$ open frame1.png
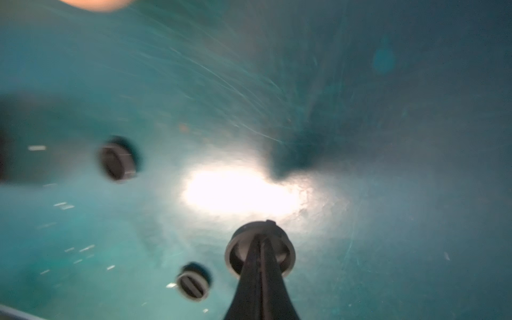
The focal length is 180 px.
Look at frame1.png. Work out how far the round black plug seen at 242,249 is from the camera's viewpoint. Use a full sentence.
In camera coordinates, the round black plug seen at 242,249 has a depth of 0.097 metres.
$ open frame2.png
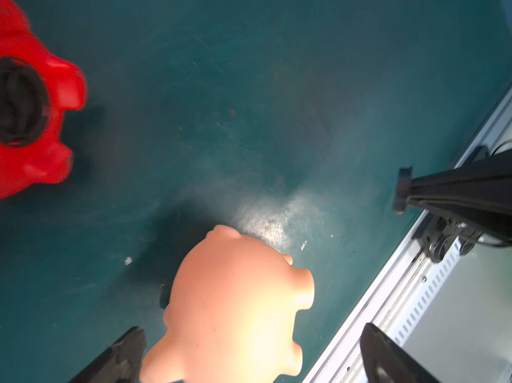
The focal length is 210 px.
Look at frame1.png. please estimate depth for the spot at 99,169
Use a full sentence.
The estimated depth of the spot at 99,169 from the camera is 0.171 metres.
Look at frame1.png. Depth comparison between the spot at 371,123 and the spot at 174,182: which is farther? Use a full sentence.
Comparing the spot at 371,123 with the spot at 174,182, the object at greater depth is the spot at 174,182.
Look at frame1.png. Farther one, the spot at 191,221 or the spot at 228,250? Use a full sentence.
Of the spot at 191,221 and the spot at 228,250, the more remote from the camera is the spot at 191,221.
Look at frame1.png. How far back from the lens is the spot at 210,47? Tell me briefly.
The spot at 210,47 is at a depth of 0.124 metres.
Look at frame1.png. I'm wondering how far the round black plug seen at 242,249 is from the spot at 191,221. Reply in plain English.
Straight-line distance, the spot at 191,221 to the round black plug seen at 242,249: 0.086 metres.
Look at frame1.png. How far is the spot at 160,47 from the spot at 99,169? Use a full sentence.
A string stretched from the spot at 160,47 to the spot at 99,169 would measure 0.124 metres.
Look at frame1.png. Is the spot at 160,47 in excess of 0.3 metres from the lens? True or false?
false
